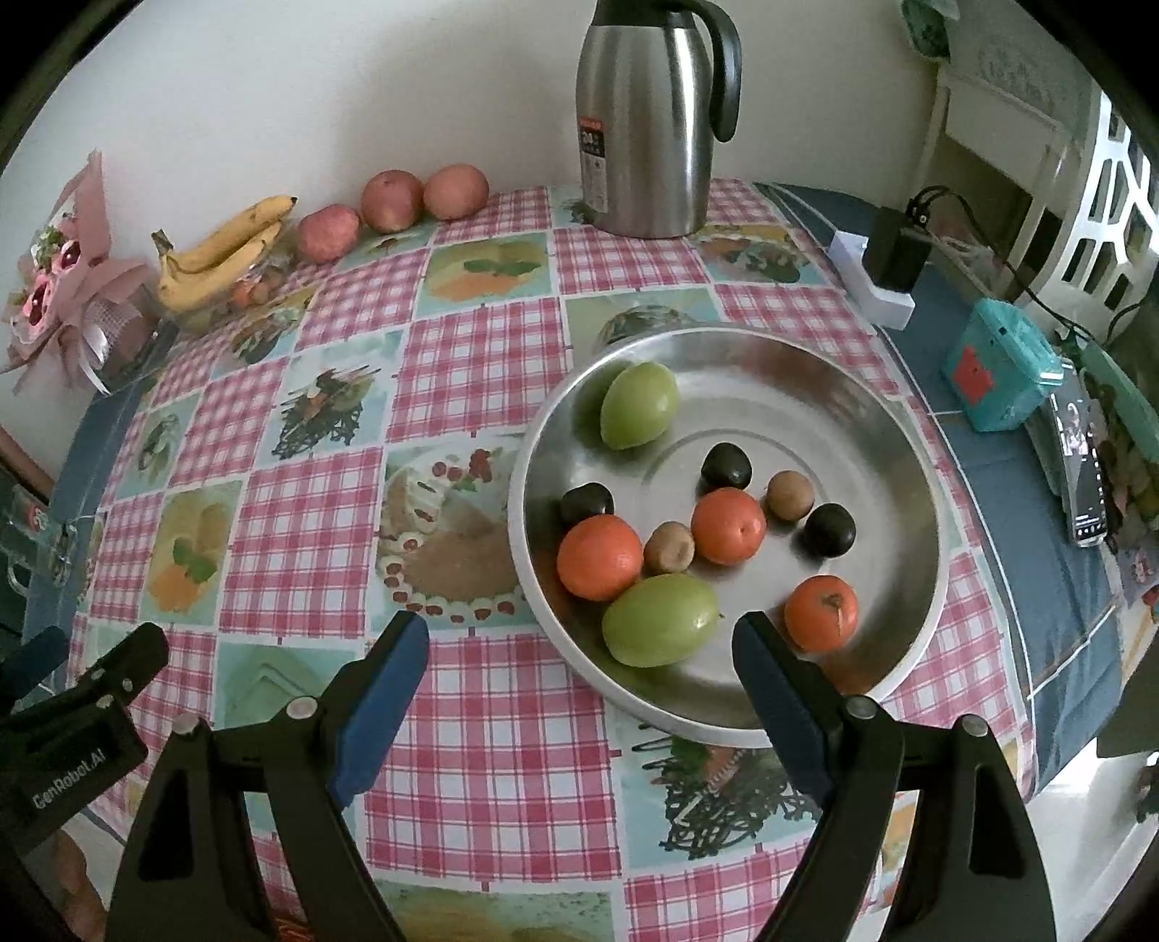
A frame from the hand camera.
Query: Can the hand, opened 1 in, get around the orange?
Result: Nope.
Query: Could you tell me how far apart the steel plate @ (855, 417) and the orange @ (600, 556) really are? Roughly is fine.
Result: 7 in.
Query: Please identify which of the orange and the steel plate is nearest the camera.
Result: The orange.
